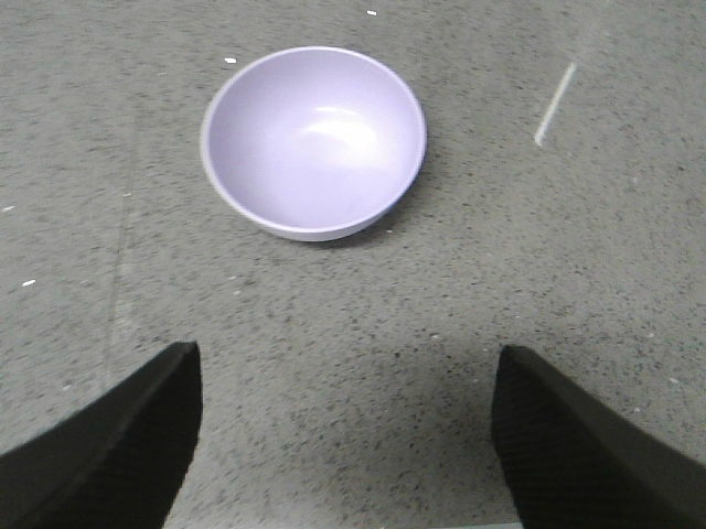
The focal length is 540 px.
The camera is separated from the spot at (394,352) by 33.4 cm.
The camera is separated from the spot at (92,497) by 7.1 cm.
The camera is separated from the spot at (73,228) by 36.5 cm.
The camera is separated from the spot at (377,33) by 43.2 cm.
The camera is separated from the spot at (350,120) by 37.4 cm.
